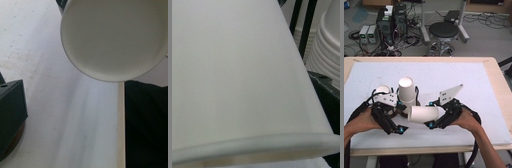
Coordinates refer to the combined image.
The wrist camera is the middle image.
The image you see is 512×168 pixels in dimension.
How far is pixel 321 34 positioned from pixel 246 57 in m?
0.128

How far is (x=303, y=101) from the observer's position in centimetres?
7.5

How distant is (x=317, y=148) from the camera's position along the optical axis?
70 millimetres

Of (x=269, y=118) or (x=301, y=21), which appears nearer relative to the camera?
(x=269, y=118)

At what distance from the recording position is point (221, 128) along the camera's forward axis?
0.197ft

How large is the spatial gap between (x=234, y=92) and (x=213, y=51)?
0.016 meters

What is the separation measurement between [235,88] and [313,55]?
0.498 ft

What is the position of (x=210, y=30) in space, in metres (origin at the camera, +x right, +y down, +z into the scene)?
(-0.016, -0.019, 0.075)

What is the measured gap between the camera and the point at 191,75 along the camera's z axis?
6.8 cm

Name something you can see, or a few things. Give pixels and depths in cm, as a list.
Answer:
- white paper cup (225,71): 6.9 cm

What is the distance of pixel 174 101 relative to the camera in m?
0.065

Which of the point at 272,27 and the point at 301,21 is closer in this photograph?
the point at 272,27

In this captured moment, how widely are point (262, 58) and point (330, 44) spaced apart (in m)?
0.116

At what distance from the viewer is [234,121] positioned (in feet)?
0.203

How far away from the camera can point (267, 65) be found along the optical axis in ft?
0.248

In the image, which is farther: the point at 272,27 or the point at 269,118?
the point at 272,27

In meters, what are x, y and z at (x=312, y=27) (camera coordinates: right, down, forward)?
(0.053, -0.054, 0.231)

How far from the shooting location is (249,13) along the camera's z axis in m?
0.084
